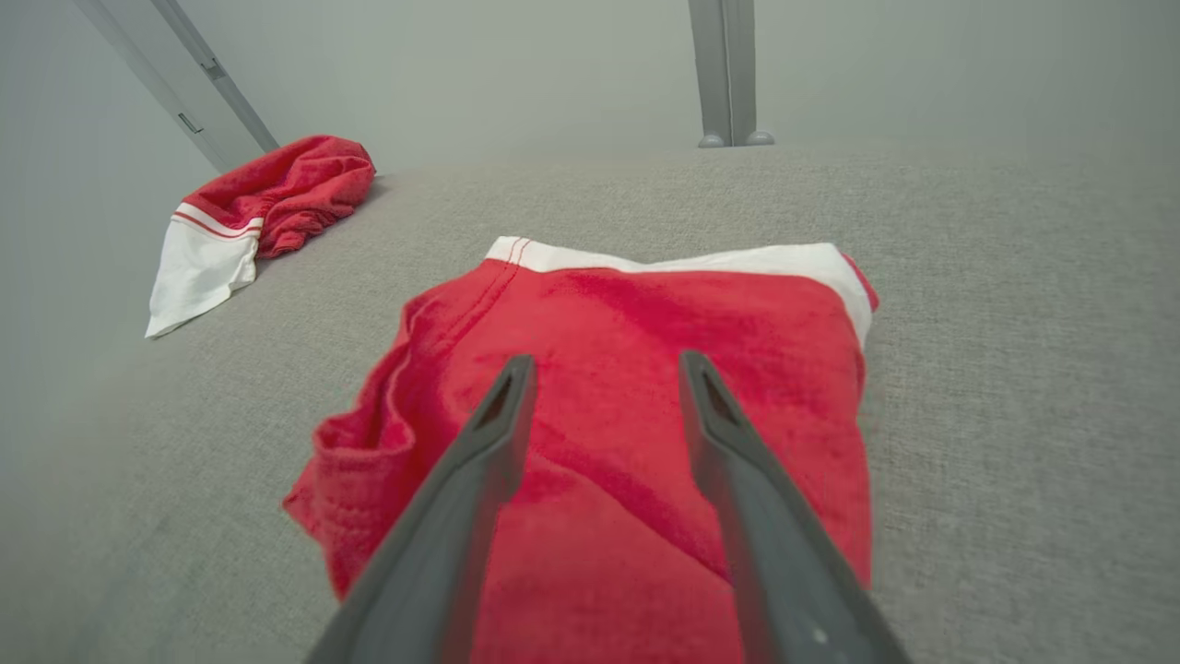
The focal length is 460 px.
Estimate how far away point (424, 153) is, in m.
0.884
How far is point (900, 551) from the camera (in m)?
0.131
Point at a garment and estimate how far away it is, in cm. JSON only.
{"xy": [608, 333], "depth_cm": 16.3}
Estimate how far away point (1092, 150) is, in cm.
23.6
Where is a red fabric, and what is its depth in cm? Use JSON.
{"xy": [300, 187], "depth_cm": 43.9}
